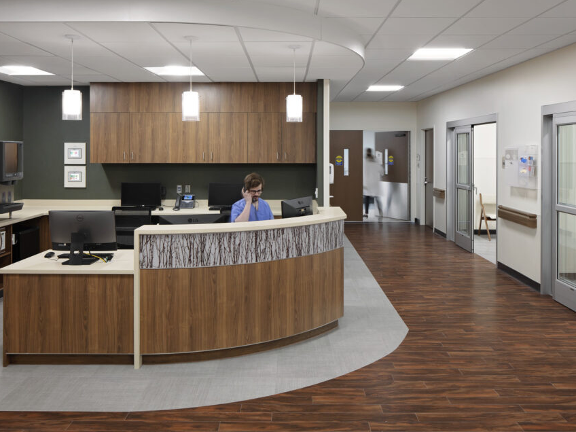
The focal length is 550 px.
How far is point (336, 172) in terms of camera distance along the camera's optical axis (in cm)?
1220

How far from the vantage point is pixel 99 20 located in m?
4.07

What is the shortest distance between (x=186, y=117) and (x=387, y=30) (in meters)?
1.94

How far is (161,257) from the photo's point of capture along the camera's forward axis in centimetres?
391

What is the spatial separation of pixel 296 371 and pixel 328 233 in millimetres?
1243

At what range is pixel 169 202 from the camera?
789 cm

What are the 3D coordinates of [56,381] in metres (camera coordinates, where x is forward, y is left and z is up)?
(3.72, 1.56, -1.11)

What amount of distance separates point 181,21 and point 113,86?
3.68 m

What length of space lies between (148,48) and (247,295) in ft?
8.39

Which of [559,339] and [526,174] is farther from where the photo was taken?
[526,174]

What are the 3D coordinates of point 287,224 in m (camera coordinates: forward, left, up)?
(4.21, 0.00, -0.06)

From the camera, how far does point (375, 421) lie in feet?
10.4

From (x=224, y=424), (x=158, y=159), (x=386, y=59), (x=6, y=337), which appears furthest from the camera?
(x=158, y=159)

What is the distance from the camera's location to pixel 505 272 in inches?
287

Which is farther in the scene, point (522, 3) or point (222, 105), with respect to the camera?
point (222, 105)

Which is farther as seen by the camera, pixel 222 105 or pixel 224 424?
pixel 222 105

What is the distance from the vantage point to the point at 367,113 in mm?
11942

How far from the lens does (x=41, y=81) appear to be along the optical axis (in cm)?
736

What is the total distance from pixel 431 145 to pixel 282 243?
783cm

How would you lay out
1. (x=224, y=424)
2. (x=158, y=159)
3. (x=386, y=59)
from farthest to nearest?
(x=158, y=159) > (x=386, y=59) > (x=224, y=424)

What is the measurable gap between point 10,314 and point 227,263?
1585mm

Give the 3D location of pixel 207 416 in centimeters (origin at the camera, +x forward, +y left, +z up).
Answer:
(324, 47, -117)

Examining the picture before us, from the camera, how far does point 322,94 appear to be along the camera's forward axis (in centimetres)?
727
